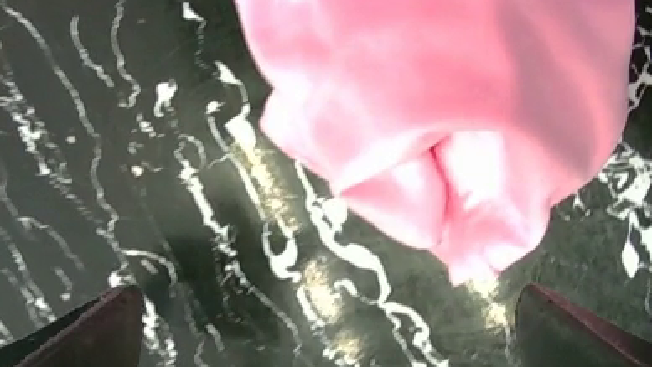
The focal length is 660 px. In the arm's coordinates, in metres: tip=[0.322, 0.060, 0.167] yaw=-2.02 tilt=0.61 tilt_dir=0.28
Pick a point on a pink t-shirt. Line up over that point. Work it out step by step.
Pink t-shirt: at (445, 25)
Where the gripper would land: (488, 121)
Gap right in the image ≈ 0.000 m
Gap up in the image ≈ 0.049 m
Image right, in the arm's axes = (cos(yaw), sin(yaw)) = (cos(-2.02), sin(-2.02)) = (-0.434, -0.901)
Image up, in the arm's axes = (-sin(yaw), cos(yaw)) = (0.901, -0.434)
Move = gap right × image right + gap up × image up = 0.000 × (-0.434, -0.901) + 0.049 × (0.901, -0.434) = (0.044, -0.021) m
New position = tip + move = (0.322, 0.060) + (0.044, -0.021) = (0.366, 0.039) m
Distance to move = √(0.044² + (-0.021)²) = 0.049 m
Lined up to begin with (within 0.02 m)? 0.049 ≥ 0.02, so no
